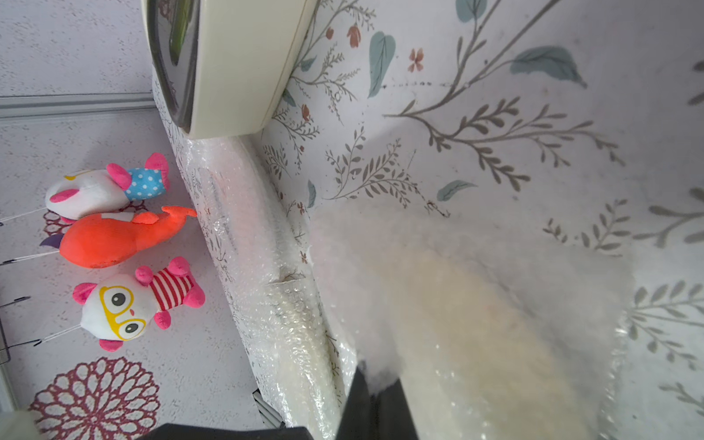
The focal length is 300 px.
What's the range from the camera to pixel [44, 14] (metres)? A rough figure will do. 0.50 m.
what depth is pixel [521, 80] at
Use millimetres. 111 mm.
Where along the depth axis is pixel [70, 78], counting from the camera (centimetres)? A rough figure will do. 64 cm.
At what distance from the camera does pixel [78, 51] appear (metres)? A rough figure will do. 0.59 m.
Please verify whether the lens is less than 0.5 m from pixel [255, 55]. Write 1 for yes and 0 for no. 1
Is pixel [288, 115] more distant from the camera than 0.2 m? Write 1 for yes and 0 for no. 1
